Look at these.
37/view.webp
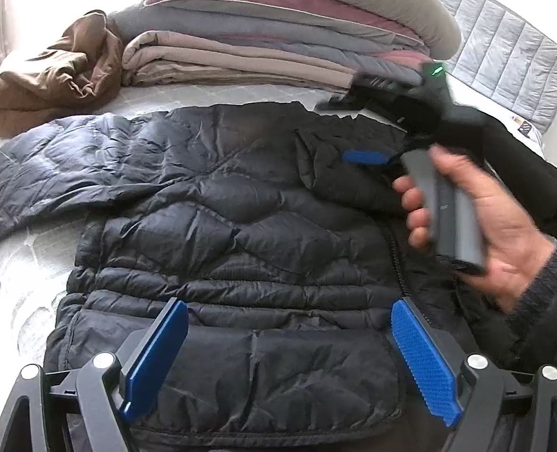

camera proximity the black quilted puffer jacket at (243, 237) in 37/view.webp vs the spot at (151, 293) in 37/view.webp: the spot at (151, 293) in 37/view.webp
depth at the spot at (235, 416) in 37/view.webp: 12.0 centimetres
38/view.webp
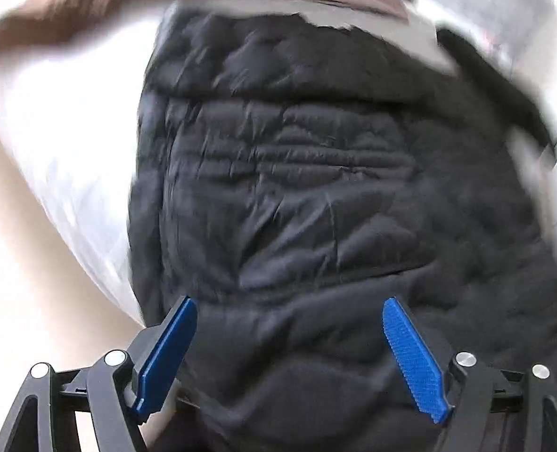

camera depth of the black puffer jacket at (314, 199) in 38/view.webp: 21.6 centimetres
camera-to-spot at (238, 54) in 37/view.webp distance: 49.3 centimetres
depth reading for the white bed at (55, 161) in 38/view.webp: 20.0 centimetres
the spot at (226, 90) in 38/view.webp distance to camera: 24.3 centimetres
